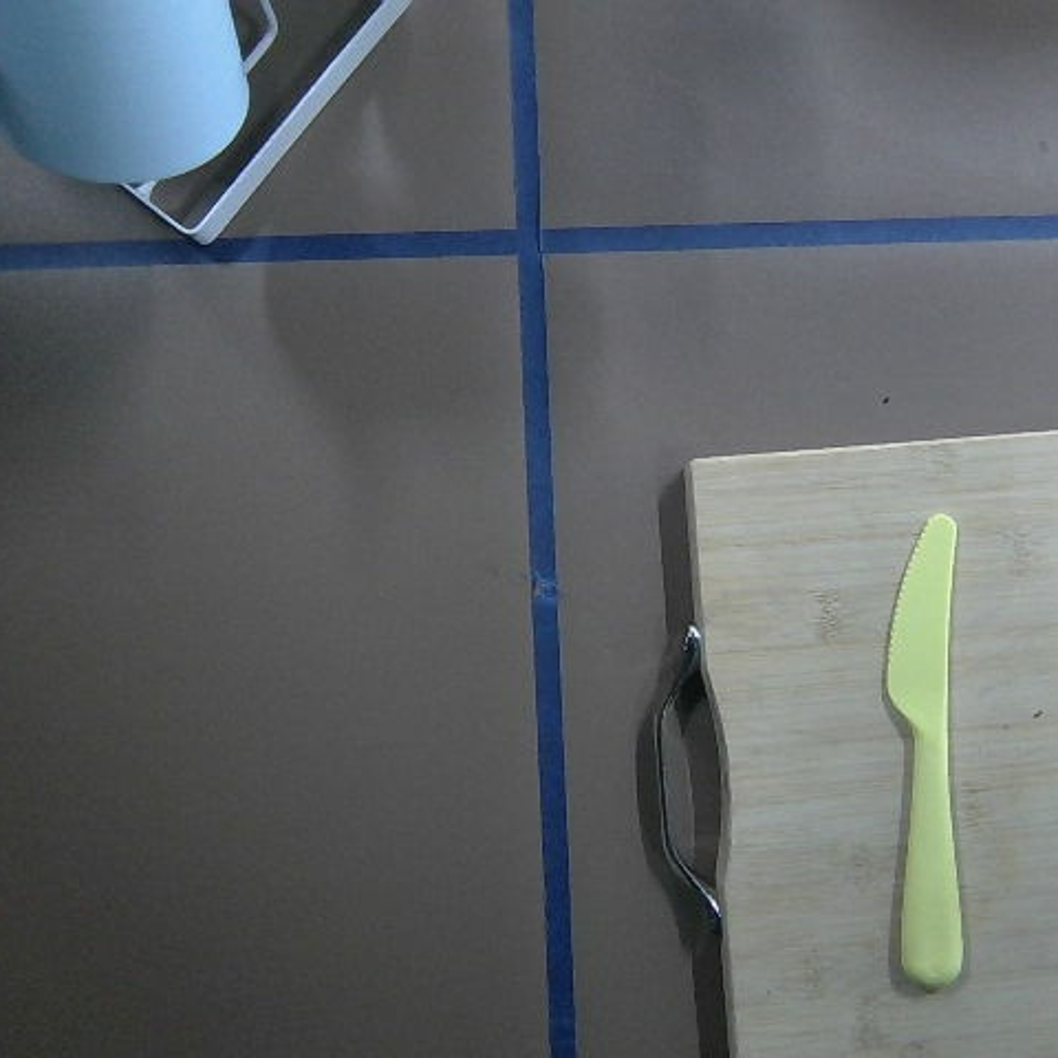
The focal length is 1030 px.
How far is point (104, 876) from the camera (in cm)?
37.1
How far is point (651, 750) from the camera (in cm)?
38.7
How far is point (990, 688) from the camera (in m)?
0.385
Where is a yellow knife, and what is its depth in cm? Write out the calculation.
Position in the image: (931, 924)
Edge pixels: (920, 536), (927, 986)
Apparent size = √((927 − 920)² + (986 − 536)²) = 450 px
Real size ≈ 16.4 cm
Distance = focal length × real size / apparent size = 1030 × 16.4 / 450 = 37.5 cm
